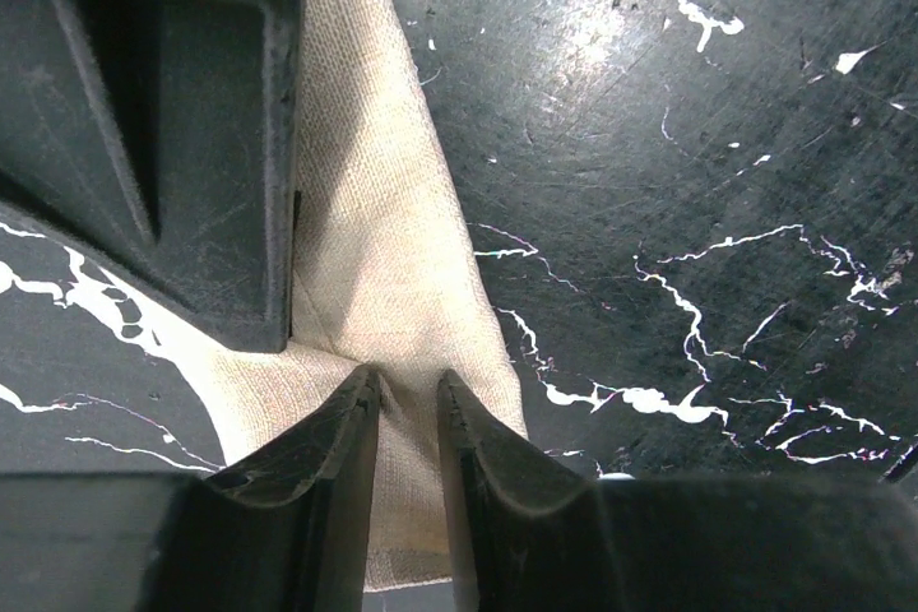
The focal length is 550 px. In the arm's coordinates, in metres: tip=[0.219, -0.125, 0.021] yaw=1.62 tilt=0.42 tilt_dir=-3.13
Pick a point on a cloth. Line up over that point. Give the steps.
Cloth: pixel (392, 311)
Spot straight below the gripper: (405, 371)
Error right in the image: about -0.003 m
Error up in the image: about 0.017 m
Image right, in the arm's axes = (cos(yaw), sin(yaw)) = (cos(1.62), sin(1.62)) = (-0.049, 0.999)
Image up, in the arm's axes = (-sin(yaw), cos(yaw)) = (-0.999, -0.049)
Move = error right * image right + error up * image up = -0.003 * (-0.049, 0.999) + 0.017 * (-0.999, -0.049) = (-0.017, -0.004) m
Target = tip + move = (0.219, -0.125) + (-0.017, -0.004) = (0.202, -0.129) m
Distance to move = sqrt((-0.017)^2 + (-0.004)^2) = 0.017 m
Lined up before the move (within 0.02 m)? 0.017 < 0.02, so yes
